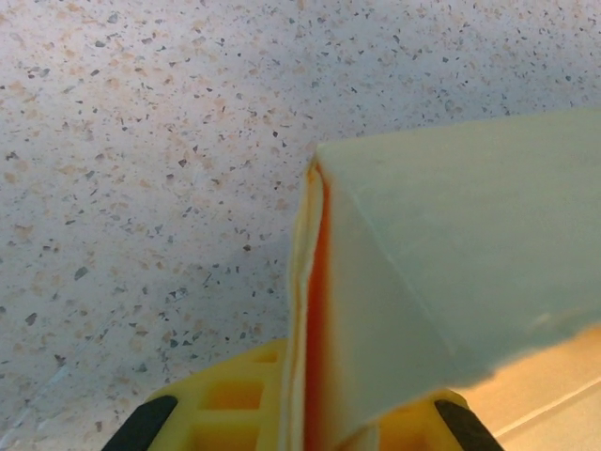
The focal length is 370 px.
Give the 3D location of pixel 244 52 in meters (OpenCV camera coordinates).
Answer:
(-0.022, -0.069, 0.145)

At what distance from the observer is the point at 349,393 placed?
2.65 inches

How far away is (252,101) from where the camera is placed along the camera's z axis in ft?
0.47

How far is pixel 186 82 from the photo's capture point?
13.7cm

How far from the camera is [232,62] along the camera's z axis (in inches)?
5.62

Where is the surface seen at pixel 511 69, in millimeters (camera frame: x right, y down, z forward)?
(105, -77, 180)

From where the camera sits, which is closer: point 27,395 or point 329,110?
point 27,395

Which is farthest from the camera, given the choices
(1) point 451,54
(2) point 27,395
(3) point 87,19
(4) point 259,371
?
(1) point 451,54

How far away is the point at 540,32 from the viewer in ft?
0.62

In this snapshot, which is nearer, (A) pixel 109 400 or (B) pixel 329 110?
(A) pixel 109 400

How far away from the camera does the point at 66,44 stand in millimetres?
128

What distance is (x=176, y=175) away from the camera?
0.13m

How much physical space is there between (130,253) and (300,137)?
7.5cm

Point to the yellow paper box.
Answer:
[441, 272]

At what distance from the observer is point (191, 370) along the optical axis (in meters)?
0.12

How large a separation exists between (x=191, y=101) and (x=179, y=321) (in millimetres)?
79

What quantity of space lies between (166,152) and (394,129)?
9.3cm
